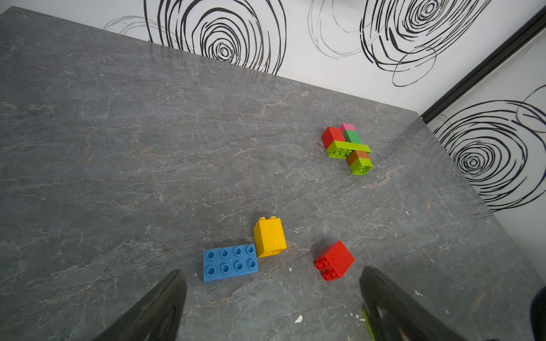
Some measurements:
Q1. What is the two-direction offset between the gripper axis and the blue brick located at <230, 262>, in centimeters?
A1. 4.9 cm left and 10.6 cm down

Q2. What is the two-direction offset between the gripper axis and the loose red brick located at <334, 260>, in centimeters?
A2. 8.6 cm right and 13.2 cm down

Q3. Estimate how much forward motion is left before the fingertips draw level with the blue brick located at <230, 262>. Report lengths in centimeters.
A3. 9.7 cm

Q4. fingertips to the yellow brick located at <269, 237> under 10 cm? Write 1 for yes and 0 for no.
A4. 0

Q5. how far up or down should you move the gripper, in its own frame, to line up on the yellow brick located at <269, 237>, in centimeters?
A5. 9.7 cm down

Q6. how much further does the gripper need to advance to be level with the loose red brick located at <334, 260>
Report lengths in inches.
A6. 4.7 in

